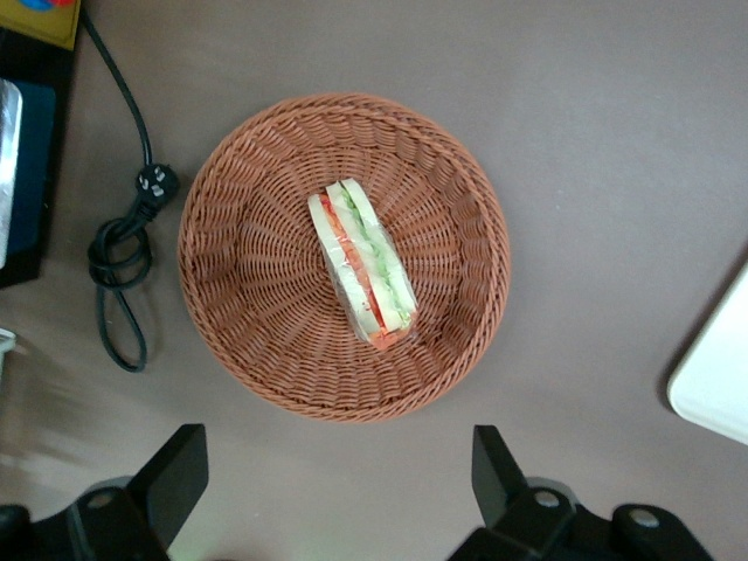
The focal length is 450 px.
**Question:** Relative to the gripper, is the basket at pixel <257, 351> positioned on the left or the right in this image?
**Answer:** left

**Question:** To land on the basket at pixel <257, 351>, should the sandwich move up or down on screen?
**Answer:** down

